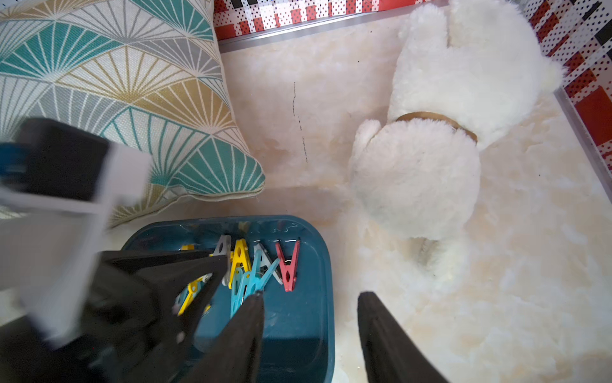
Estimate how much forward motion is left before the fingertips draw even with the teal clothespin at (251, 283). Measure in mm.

Something like 116 mm.

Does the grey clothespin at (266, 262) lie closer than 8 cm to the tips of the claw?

Nope.

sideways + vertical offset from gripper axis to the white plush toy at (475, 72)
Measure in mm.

Go 156 mm right and 89 mm up.

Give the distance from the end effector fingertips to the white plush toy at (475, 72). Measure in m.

Looks like 0.244 m.

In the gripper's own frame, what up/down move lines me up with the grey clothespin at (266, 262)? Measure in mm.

It's 110 mm down.

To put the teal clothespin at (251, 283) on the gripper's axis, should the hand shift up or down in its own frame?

The gripper should go down.

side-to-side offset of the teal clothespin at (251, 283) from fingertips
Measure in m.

That's 0.067 m left.

